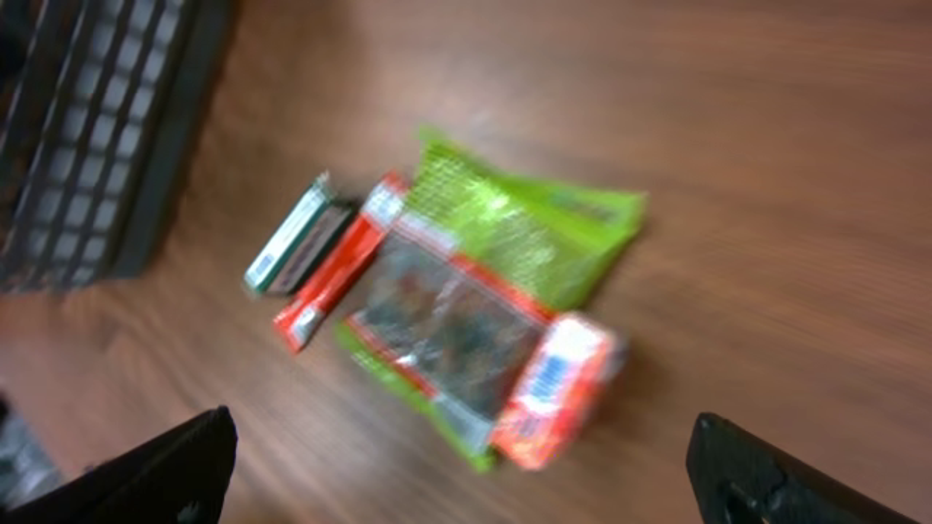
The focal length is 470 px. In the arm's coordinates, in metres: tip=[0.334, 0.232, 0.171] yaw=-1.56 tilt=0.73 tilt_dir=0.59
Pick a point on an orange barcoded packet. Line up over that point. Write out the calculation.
Orange barcoded packet: at (580, 354)
Spot straight below the gripper: (592, 383)
Gap right in the picture: about -0.004 m
Gap up in the picture: about 0.012 m
Picture right, in the arm's axes = (cos(yaw), sin(yaw)) = (cos(-1.56), sin(-1.56)) = (0.011, -1.000)
Picture up, in the arm's axes = (-sin(yaw), cos(yaw)) = (1.000, 0.011)
Move = gap right * picture right + gap up * picture up = -0.004 * (0.011, -1.000) + 0.012 * (1.000, 0.011) = (0.012, 0.004) m
Goal = tip + move = (0.334, 0.232) + (0.012, 0.004) = (0.346, 0.236) m
Length of the move = sqrt(0.012^2 + 0.004^2) = 0.013 m
Lined up before moving (within 0.02 m)? 0.013 < 0.02, so yes
